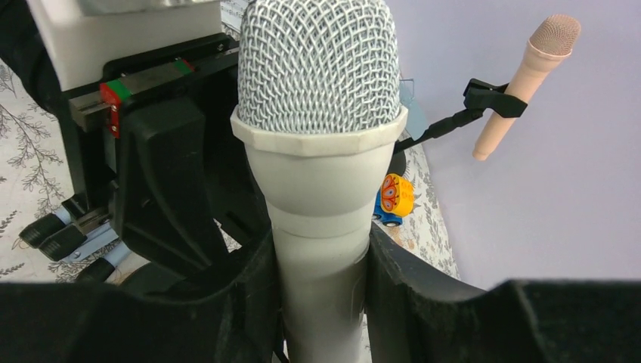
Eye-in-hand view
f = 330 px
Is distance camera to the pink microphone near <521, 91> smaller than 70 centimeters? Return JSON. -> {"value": true}
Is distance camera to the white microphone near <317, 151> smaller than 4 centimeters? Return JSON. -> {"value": false}
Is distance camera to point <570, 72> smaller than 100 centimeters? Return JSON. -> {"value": true}
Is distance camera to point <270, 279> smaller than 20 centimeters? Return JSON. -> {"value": true}
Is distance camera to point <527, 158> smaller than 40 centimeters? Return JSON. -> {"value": false}
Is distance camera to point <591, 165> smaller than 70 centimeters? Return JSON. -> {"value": true}
